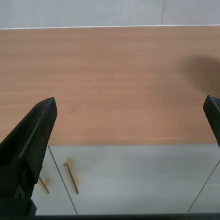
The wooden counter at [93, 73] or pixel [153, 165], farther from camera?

The wooden counter at [93, 73] lies farther out.

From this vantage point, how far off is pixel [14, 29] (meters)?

I'd estimate 0.812 m.

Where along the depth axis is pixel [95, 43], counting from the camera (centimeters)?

69.5 cm from the camera.

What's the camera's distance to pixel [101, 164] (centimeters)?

43.3 cm or so.

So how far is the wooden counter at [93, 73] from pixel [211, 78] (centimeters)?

Just about 32.3 cm.

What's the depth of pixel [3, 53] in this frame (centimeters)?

66.7 cm or so.

